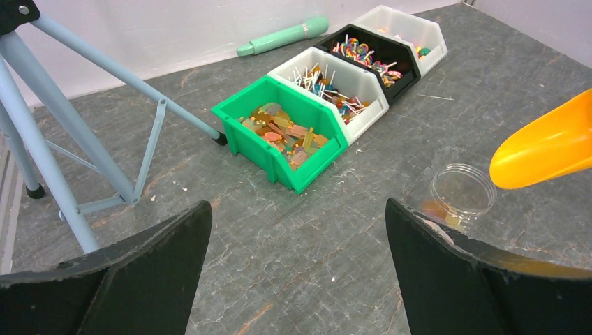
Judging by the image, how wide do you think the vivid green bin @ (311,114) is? Looks like 131 mm.
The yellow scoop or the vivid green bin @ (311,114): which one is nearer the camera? The yellow scoop, it seems.
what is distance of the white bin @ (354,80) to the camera I'd estimate 535 mm.
